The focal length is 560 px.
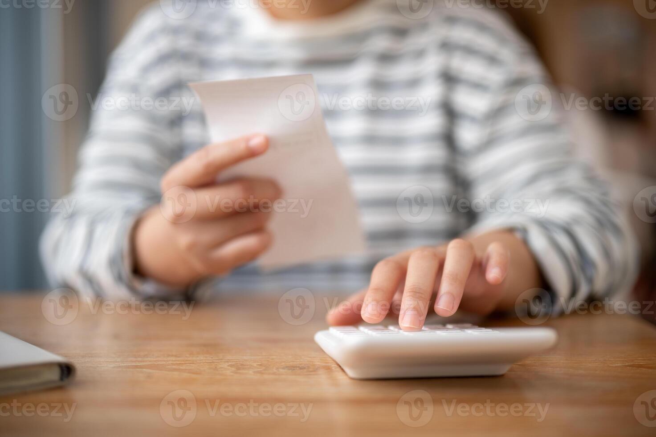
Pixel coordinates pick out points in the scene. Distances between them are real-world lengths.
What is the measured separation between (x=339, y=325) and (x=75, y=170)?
5.82 feet

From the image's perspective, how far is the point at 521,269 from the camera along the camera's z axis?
0.67 metres

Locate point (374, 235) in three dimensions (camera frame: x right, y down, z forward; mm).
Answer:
(92, 34, 1109)

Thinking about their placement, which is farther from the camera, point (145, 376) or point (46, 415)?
point (145, 376)

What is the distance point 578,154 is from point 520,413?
182 cm

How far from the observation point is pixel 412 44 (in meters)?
1.16

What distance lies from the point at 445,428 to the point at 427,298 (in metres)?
0.17

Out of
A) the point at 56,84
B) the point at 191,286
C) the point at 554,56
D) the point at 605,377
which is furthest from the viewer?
the point at 554,56

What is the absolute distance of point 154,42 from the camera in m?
1.17

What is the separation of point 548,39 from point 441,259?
285 centimetres

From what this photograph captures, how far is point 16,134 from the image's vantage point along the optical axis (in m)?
1.87

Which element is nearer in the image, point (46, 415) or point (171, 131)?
point (46, 415)

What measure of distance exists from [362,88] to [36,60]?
1341 millimetres

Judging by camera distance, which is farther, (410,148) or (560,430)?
(410,148)

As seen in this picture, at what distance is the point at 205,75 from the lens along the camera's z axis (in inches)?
46.7

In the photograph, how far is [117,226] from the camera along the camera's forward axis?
82 centimetres

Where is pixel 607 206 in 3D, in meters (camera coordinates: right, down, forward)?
(0.41, -0.02, 0.83)

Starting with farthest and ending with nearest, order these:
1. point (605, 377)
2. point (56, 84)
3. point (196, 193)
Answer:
point (56, 84)
point (196, 193)
point (605, 377)

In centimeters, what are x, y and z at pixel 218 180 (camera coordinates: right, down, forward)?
(-14, -5, 69)

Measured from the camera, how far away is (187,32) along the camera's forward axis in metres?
1.20

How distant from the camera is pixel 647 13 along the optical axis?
2.97m

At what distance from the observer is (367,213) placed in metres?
1.11

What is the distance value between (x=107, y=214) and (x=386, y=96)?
582mm
